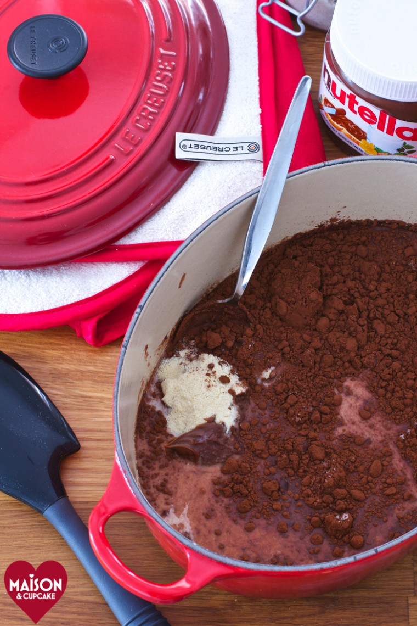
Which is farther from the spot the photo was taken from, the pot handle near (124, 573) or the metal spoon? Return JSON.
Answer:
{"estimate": "metal spoon"}
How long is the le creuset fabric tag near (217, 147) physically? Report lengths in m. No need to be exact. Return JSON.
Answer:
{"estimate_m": 0.06}
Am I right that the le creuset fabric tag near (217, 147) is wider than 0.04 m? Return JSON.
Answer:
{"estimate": false}
